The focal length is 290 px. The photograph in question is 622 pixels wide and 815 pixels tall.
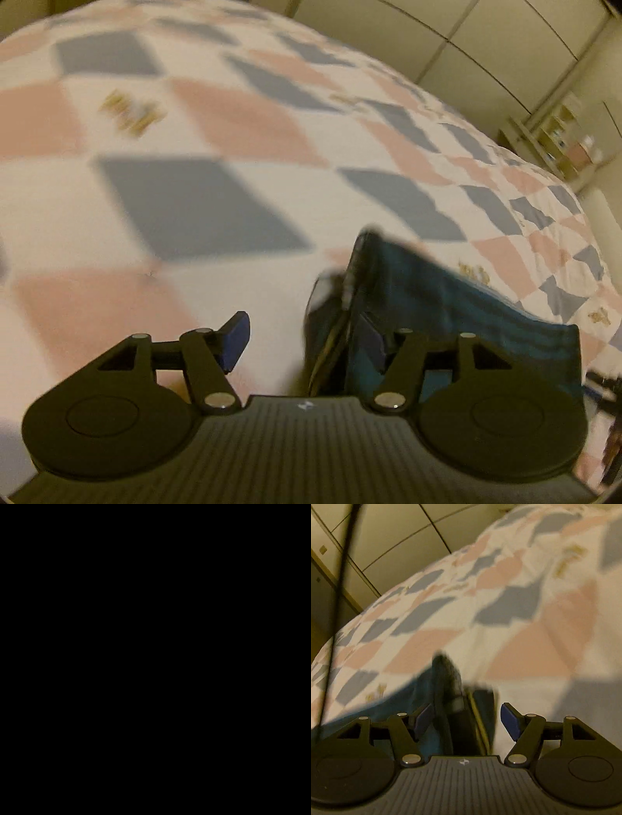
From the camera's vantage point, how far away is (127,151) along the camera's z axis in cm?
22.8

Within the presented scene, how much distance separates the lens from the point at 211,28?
453mm

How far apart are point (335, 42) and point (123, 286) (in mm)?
846

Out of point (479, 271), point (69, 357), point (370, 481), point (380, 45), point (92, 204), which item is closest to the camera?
point (370, 481)

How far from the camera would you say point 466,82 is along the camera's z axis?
4.537 feet

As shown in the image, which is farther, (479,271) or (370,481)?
(479,271)

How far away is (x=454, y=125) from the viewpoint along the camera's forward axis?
26.94 inches

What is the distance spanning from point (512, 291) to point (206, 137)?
1.593 ft

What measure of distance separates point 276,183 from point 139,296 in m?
0.172

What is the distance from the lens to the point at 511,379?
0.058 meters

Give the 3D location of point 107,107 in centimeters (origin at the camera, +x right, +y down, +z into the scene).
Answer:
(-21.4, -14.9, 22.7)

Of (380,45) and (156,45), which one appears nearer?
(156,45)

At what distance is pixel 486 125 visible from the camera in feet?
5.106

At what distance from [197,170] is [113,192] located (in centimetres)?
8.3

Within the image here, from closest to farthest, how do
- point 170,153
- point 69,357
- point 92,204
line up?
point 69,357
point 92,204
point 170,153

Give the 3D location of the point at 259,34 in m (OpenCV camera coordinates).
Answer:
(-0.109, -0.479, 0.513)

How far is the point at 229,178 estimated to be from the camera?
266mm

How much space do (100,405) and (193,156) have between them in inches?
10.02

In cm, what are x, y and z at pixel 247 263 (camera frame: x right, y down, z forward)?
(-4.9, 1.3, 22.9)

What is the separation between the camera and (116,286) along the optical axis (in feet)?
0.575

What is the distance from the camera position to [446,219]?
0.393 m

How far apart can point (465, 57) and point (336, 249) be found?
5.794ft

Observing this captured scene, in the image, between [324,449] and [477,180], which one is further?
[477,180]
